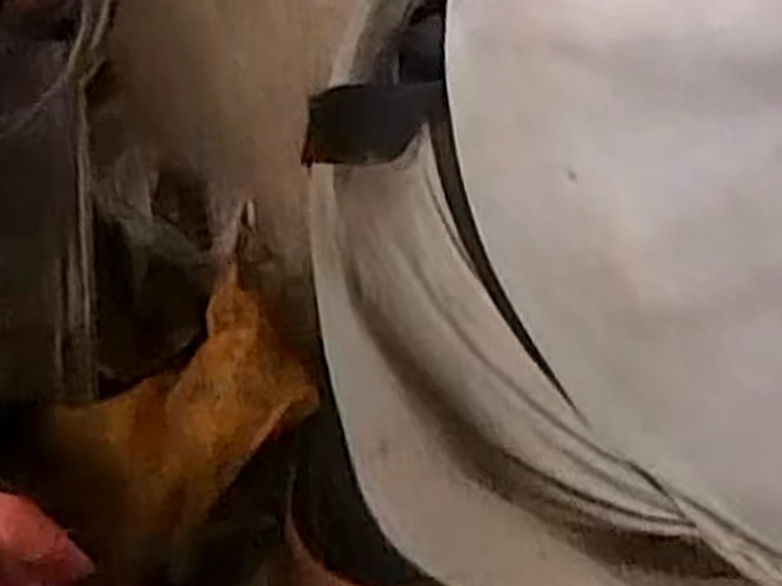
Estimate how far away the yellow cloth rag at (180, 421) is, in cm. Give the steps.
Edges: (65, 518), (285, 338)
Actual size ~ 35.4 cm
Apparent size = sqrt((285 - 65)**2 + (518 - 338)**2) = 284 px
Focal length ~ 1100 px
Distance = focal length * actual size / apparent size = 1100 * 35.4 / 284 = 137.1 cm
